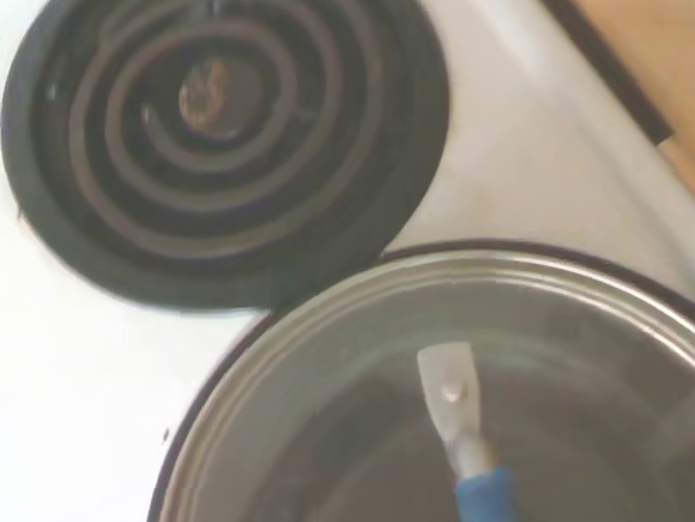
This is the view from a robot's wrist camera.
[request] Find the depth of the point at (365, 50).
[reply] Roughly 14.9 in
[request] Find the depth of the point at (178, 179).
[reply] Roughly 14.3 in
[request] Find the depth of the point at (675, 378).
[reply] Roughly 11.6 in
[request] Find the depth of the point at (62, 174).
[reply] Roughly 14.5 in
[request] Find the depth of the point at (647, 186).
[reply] Roughly 14.0 in
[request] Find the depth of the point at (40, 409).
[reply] Roughly 13.3 in
